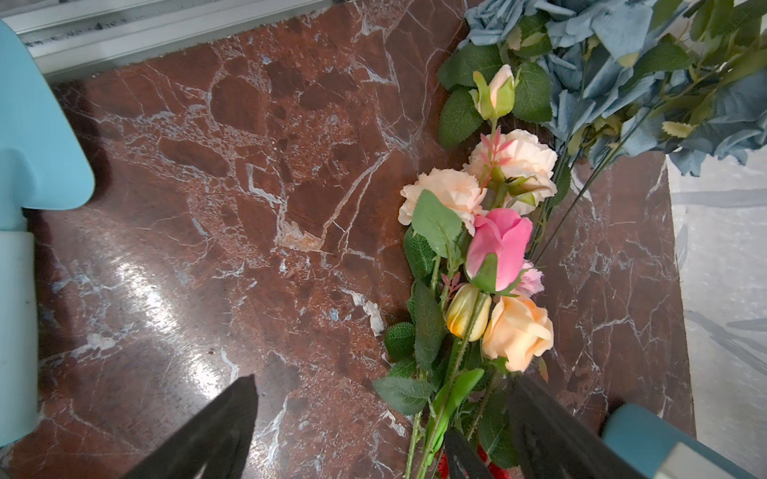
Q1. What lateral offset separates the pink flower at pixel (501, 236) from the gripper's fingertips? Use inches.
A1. Maybe 3.2 in to the right.

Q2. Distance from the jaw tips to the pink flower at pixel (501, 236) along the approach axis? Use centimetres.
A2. 10.1 cm more.

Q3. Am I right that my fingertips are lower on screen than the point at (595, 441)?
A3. No.

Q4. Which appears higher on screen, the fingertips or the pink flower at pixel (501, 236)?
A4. The pink flower at pixel (501, 236) is higher in the picture.

